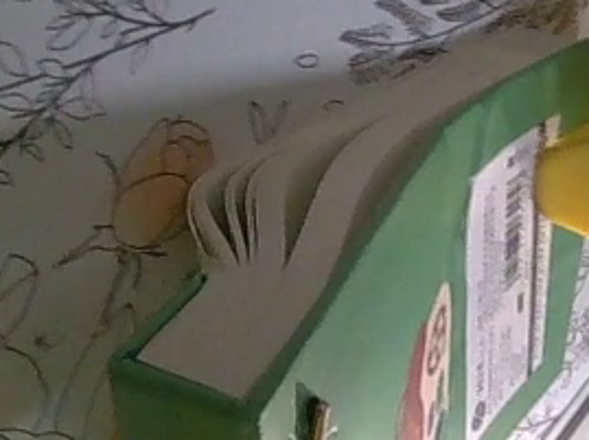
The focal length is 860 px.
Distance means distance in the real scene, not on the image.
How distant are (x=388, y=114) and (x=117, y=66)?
0.161 ft

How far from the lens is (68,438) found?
0.380 ft

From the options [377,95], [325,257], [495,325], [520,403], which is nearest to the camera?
[325,257]

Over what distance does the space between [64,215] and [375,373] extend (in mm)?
47

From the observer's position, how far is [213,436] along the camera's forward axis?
0.092 m

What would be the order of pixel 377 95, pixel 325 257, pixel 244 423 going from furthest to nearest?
pixel 377 95, pixel 325 257, pixel 244 423

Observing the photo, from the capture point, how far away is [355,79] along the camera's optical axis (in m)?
0.143

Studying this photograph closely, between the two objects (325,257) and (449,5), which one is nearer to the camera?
(325,257)

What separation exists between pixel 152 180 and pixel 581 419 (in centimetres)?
23.3

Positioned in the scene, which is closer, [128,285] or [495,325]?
[128,285]

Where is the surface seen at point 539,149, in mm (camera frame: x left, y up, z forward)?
(-51, 15, 175)

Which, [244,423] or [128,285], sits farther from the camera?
[128,285]

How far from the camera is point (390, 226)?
0.119 meters

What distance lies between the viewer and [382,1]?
143mm

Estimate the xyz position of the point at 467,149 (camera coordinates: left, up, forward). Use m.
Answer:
(-0.030, 0.012, 0.144)

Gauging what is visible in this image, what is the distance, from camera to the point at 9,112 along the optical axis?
0.319ft

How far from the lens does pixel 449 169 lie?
139 millimetres

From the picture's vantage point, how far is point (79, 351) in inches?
4.46

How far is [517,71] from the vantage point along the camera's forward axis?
15.8 cm

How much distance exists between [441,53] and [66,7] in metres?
0.083

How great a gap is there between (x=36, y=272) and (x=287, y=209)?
0.110 ft

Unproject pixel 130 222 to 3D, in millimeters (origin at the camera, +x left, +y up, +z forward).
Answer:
(21, 0, 114)
